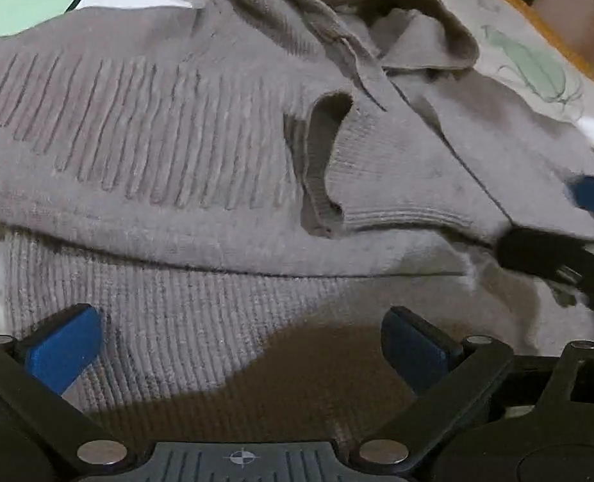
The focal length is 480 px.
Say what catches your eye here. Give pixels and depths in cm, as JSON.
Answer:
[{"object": "grey knit hooded sweater", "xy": [150, 133], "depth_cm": 16.9}]

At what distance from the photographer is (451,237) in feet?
0.689

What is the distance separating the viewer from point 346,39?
0.292 m

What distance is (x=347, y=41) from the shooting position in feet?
0.959

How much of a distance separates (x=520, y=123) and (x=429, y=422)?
37.3 centimetres

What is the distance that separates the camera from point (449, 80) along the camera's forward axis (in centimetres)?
35.3

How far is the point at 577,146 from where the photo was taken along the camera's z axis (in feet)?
1.328

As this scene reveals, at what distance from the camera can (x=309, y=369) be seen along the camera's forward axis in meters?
0.145

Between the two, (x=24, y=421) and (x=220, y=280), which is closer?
(x=24, y=421)

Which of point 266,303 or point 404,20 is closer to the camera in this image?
point 266,303

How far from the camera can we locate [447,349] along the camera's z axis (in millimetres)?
101

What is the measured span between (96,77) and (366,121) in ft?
0.392

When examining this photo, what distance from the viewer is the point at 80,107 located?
16.4 centimetres

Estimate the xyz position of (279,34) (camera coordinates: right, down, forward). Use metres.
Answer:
(-0.009, -0.129, 0.279)

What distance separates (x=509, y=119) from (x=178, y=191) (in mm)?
318

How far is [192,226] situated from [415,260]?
0.092 meters

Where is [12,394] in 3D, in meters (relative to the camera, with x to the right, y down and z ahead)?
(-0.048, 0.028, 0.068)

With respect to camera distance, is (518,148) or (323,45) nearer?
(323,45)
